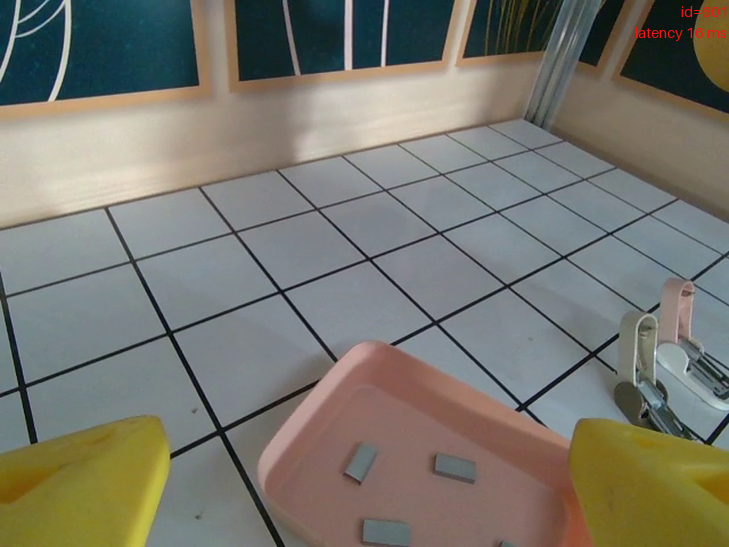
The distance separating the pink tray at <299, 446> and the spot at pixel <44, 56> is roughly 378 mm.
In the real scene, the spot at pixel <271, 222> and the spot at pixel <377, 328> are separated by 179 mm, point to point.
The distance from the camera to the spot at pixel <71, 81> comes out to 393 mm.
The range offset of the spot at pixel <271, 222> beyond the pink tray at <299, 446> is 193 mm.
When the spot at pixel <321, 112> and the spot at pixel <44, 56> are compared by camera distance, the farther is the spot at pixel <321, 112>.
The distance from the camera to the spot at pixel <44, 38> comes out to 366 mm.
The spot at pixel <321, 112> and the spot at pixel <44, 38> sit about 290 mm from each other.
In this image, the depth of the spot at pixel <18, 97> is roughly 378 mm.
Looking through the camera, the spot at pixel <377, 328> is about 389 mm away.
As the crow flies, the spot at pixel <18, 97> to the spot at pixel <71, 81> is 43 mm.
